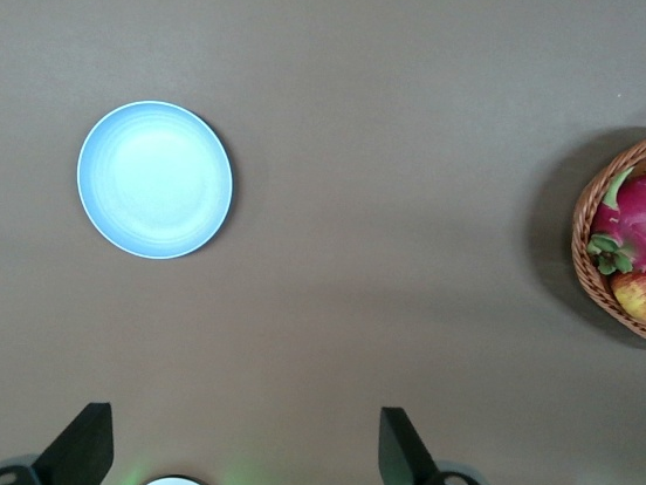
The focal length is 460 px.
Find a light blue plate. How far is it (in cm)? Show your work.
Location: (156, 175)
Edge pixels: (98, 123), (211, 236)
Apparent size = √((211 - 98)² + (236 - 123)²) = 160 px
Physical size ≈ 19.9 cm
Depth = focal length · physical size / apparent size = 460 · 19.9 / 160 = 57.2 cm
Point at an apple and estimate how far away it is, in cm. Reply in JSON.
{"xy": [629, 286], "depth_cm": 54.0}
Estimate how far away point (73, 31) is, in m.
0.559
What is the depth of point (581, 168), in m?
0.582
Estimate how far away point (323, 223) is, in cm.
60.9
